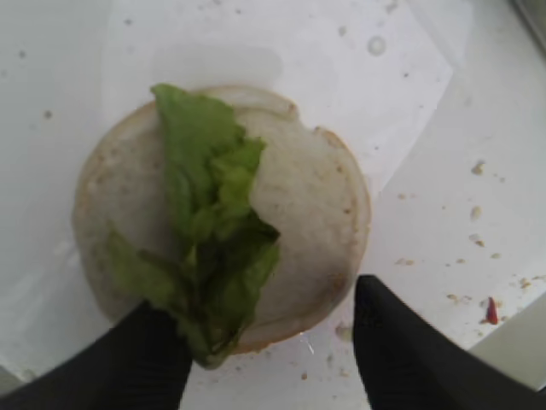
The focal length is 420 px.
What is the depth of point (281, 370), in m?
0.16
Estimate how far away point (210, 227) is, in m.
0.11
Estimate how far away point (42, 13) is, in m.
0.12
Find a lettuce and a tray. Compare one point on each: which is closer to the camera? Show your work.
Lettuce: pixel (209, 235), depth ≈ 11.0 cm
Tray: pixel (409, 111), depth ≈ 13.9 cm
Depths: 11.0 < 13.9
Closer to the camera: lettuce
